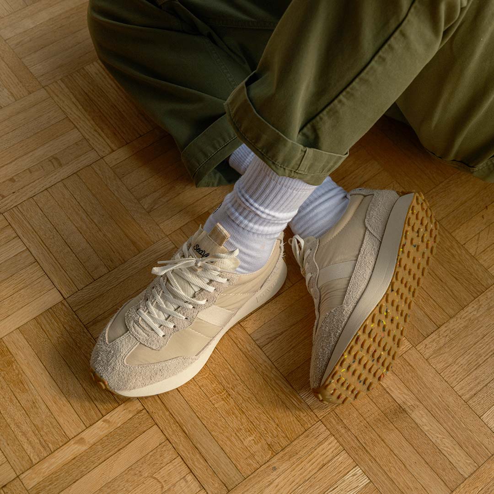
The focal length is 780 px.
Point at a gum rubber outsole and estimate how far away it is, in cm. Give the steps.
Location: (386, 313)
Endpoints: (343, 401), (432, 213)
Apparent span = √((432 − 343)² + (401 − 213)²) = 208 px
Actual span ≈ 25.7 cm
Depth = focal length × actual span / apparent span = 780 × 25.7 / 208 = 96.4 cm
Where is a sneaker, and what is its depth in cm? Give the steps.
Location: (364, 288)
Endpoints: (332, 402), (391, 191)
Apparent span = √((391 − 332)² + (402 − 191)²) = 219 px
Actual span ≈ 27.5 cm
Depth = focal length × actual span / apparent span = 780 × 27.5 / 219 = 97.9 cm
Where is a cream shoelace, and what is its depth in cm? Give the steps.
Location: (175, 290)
Endpoints: (140, 324), (236, 250)
Apparent span = √((236 − 140)² + (324 − 250)²) = 121 px
Actual span ≈ 14.8 cm
Depth = focal length × actual span / apparent span = 780 × 14.8 / 121 = 95.4 cm
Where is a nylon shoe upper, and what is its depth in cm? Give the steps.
Location: (341, 269)
Endpoints: (312, 386), (368, 190)
Apparent span = √((368 − 312)² + (386 − 190)²) = 204 px
Actual span ≈ 26.1 cm
Depth = focal length × actual span / apparent span = 780 × 26.1 / 204 = 99.8 cm
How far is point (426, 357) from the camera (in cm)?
104.2
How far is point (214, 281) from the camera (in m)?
0.939
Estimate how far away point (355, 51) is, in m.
0.751
